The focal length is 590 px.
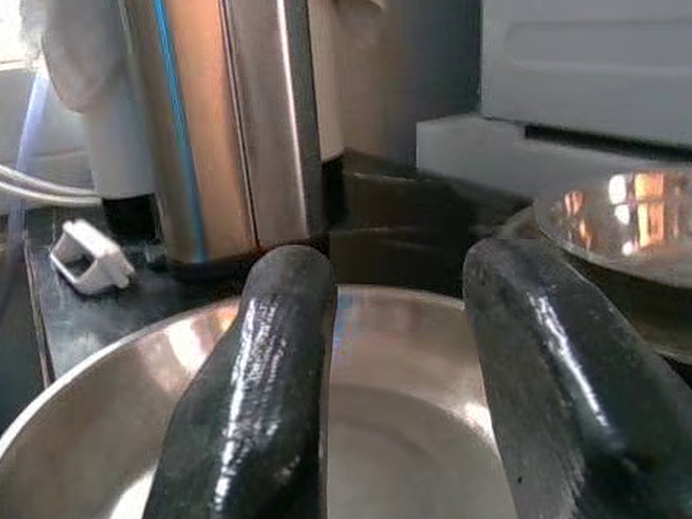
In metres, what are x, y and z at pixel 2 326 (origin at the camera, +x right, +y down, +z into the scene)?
(-0.286, 0.056, 0.462)

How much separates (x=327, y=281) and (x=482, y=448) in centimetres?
13.5

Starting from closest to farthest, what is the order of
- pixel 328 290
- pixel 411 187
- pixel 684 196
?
pixel 328 290, pixel 684 196, pixel 411 187

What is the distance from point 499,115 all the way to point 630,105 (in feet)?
0.36

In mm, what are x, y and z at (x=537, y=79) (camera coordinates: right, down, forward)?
(149, -142, 467)

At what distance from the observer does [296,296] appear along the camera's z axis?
0.08m

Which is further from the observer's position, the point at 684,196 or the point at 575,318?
the point at 684,196

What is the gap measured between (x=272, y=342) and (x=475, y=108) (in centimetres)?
51.6

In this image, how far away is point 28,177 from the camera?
0.43 meters

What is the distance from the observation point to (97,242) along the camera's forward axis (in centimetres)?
35.1

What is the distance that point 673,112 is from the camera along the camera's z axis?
39.6 cm

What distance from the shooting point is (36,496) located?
169 mm

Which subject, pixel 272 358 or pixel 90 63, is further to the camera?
pixel 90 63

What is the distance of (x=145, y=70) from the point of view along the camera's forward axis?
1.007 feet

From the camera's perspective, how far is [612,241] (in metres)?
0.28

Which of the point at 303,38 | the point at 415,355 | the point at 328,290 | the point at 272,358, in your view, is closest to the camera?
the point at 272,358

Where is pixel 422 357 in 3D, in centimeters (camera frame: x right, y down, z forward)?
(2.8, 3.7, 22.5)

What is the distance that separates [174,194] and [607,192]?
0.758 ft

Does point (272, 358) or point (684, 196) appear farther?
point (684, 196)

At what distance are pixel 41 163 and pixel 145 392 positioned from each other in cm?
34.0

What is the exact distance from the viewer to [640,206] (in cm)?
29.4

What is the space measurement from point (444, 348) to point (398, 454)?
4.4cm

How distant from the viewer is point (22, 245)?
44.0 cm
